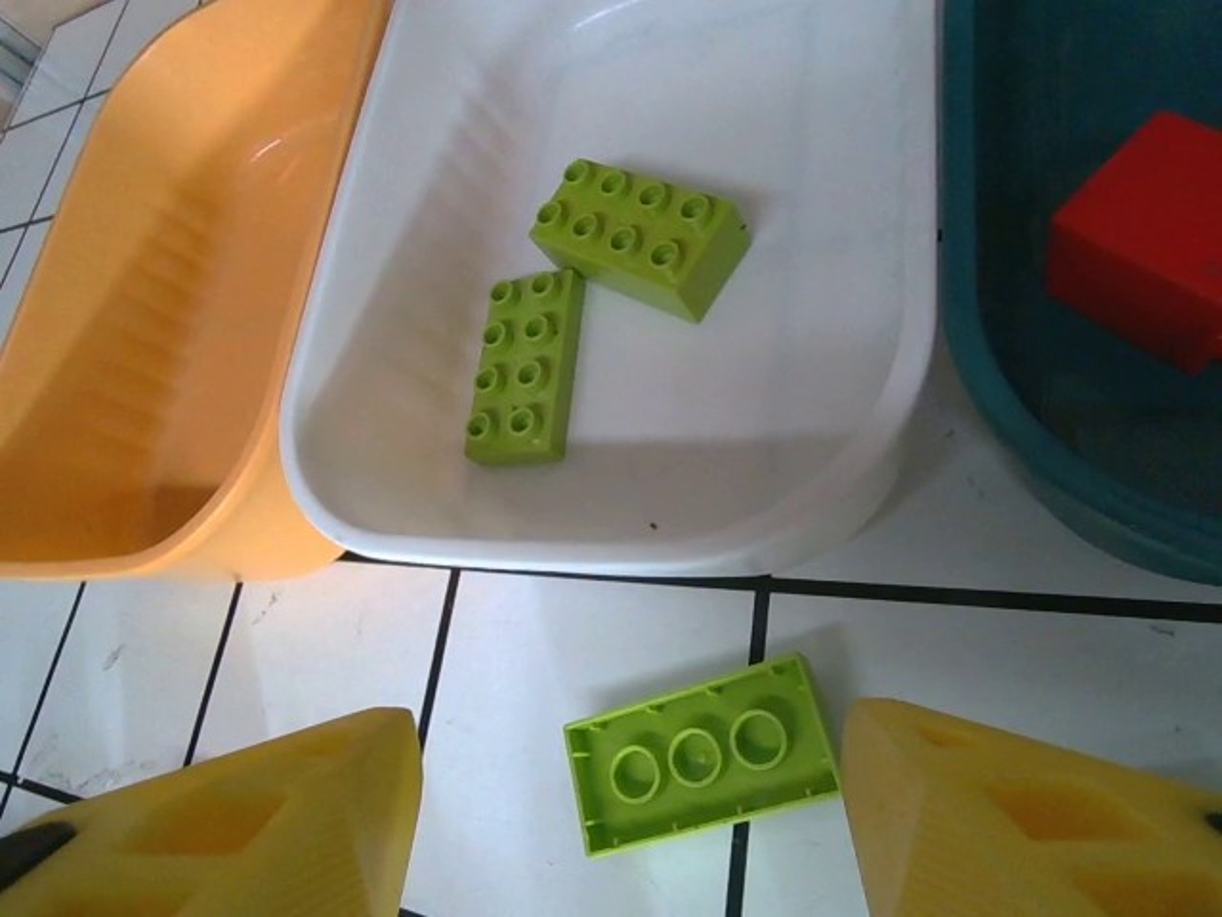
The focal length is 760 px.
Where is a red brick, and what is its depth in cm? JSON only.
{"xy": [1146, 239], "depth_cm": 15.1}
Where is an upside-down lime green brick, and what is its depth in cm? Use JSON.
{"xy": [703, 774], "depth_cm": 17.7}
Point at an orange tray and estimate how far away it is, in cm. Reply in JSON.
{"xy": [172, 287], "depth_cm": 34.0}
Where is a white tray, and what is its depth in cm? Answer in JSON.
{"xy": [764, 402], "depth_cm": 21.1}
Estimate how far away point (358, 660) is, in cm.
24.6
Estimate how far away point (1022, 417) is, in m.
0.12
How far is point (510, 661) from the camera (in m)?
0.22
